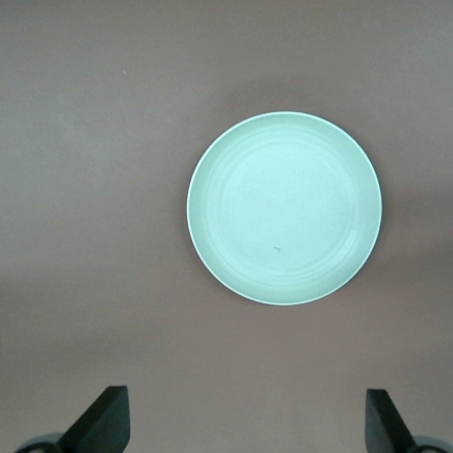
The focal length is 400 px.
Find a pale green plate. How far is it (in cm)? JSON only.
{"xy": [286, 197], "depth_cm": 48.2}
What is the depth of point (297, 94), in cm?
45.7
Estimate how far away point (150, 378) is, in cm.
54.0
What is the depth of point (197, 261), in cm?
50.2
